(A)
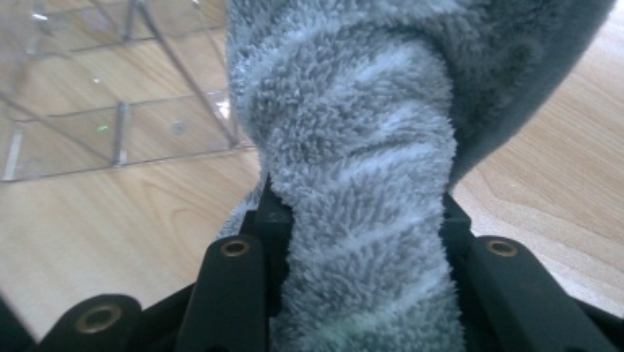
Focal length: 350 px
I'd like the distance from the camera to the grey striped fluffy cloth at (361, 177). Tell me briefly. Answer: The range from the camera to the grey striped fluffy cloth at (361, 177) is 0.073m.
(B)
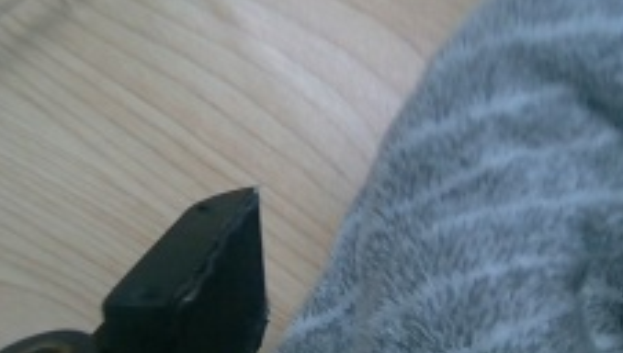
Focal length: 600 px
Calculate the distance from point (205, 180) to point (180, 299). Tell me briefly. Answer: A string stretched from point (205, 180) to point (180, 299) would measure 0.114m.
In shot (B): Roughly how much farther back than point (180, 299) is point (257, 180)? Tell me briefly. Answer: Behind point (180, 299), at a greater camera distance, sits point (257, 180), by 0.108m.
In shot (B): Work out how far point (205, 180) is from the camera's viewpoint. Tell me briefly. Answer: The camera sees point (205, 180) at a depth of 0.182m.
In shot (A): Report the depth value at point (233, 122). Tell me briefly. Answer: Seen from the camera, point (233, 122) lies at a depth of 0.233m.
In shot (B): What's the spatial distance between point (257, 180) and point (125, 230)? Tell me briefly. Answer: The distance of point (257, 180) from point (125, 230) is about 0.041m.
